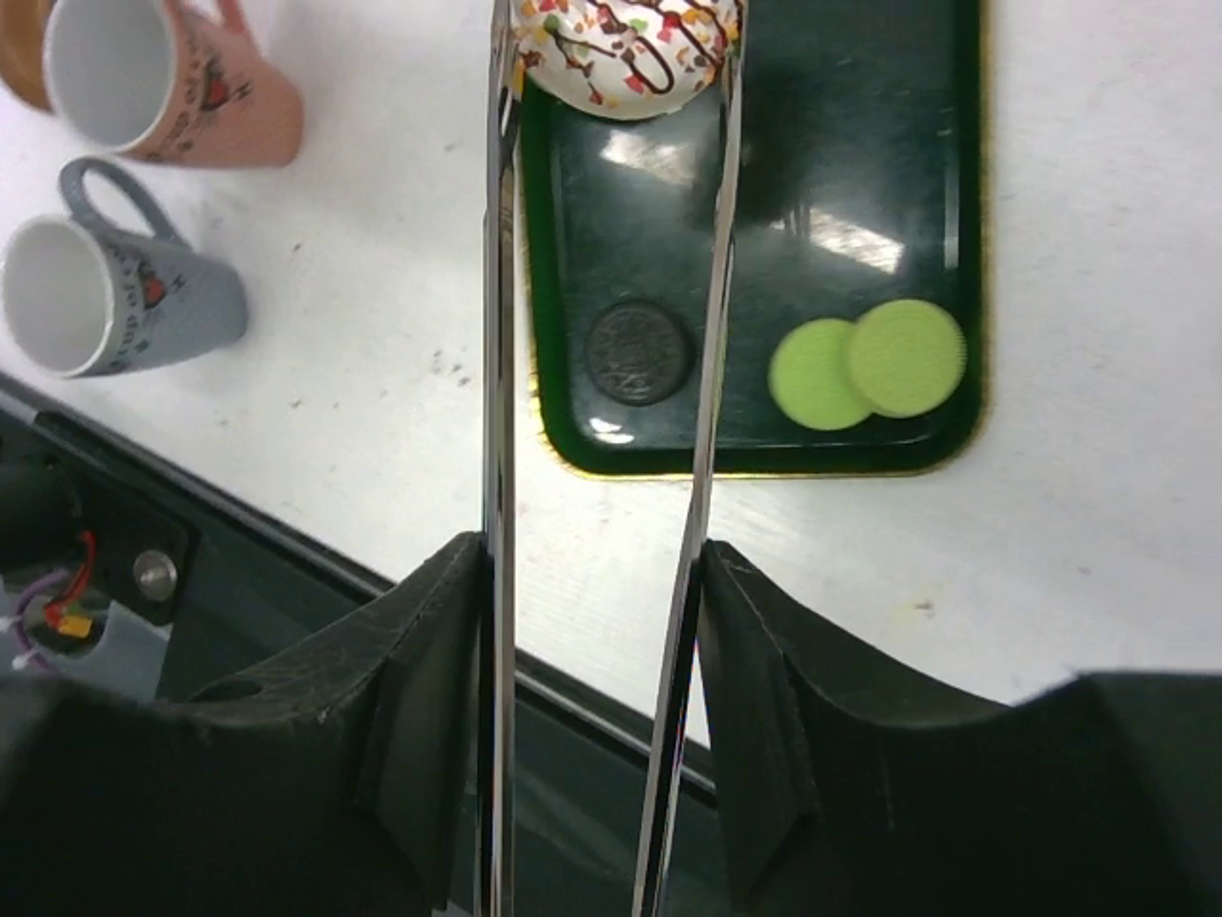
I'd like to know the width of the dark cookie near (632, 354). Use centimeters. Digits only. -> 4.6
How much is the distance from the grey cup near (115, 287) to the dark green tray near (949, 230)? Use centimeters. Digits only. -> 33.7
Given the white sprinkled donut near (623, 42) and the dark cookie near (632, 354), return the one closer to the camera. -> white sprinkled donut
